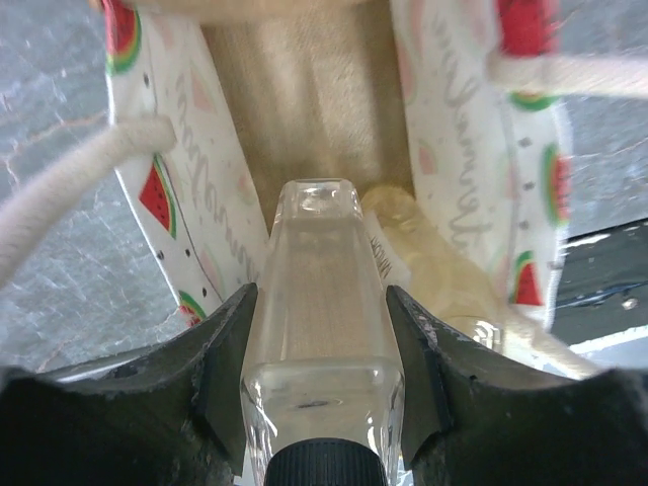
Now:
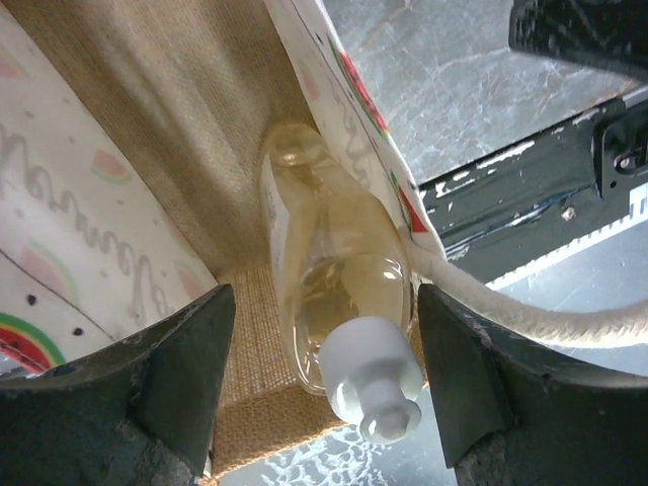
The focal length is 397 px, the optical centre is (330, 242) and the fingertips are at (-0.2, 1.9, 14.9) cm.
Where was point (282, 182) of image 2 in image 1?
[395, 235]
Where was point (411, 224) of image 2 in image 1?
[516, 296]
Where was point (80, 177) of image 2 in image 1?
[228, 196]
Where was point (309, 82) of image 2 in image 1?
[426, 159]
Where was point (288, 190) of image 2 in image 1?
[400, 244]
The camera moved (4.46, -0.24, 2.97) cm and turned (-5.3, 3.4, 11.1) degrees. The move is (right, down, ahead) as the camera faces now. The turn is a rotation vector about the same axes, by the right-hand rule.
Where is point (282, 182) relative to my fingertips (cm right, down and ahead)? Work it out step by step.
In image 1: (395, 235)
Lens distortion: small
With the camera's turn undone = (395, 235) rotated by (5.3, -3.4, -11.1) degrees = (365, 188)
Shift in x = 365 − 282 = 83 px
Pixels from centre = 365 − 330 = 35 px
Depth = (focal length × move right − pixels from centre × move ahead) / shift = (397 × 4.46 − 35 × 2.97) / 83 = (1770.62 − 103.95) / 83 = 1666.67 / 83 = 20.1 cm
Right of the camera = (x − centre x) × depth / focal length = (282 − 330) × 20.1 / 397 = -2.4 cm
Down from the camera = (y − centre y) × depth / focal length = (182 − 242) × 20.1 / 397 = -3.0 cm
From the fingertips = (right, down, depth) − fingertips = (-2.4, -3.0, 20.1) − (-0.2, 1.9, 14.9) = (-2.2, -4.9, 5.2) cm
Between the fingers? no
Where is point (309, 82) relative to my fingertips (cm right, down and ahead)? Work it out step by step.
In image 1: (426, 159)
Lens distortion: small
With the camera's turn undone = (426, 159) rotated by (5.3, -3.4, -11.1) degrees = (382, 106)
Shift in x = 382 − 309 = 73 px
Pixels from centre = 382 − 330 = 52 px
Depth = (focal length × move right − pixels from centre × move ahead) / shift = (397 × 4.46 − 52 × 2.97) / 73 = (1770.62 − 154.44) / 73 = 1616.18 / 73 = 22.1 cm
Right of the camera = (x − centre x) × depth / focal length = (309 − 330) × 22.1 / 397 = -1.2 cm
Down from the camera = (y − centre y) × depth / focal length = (82 − 242) × 22.1 / 397 = -8.9 cm
From the fingertips = (right, down, depth) − fingertips = (-1.2, -8.9, 22.1) − (-0.2, 1.9, 14.9) = (-1.0, -10.8, 7.2) cm
Between the fingers? no
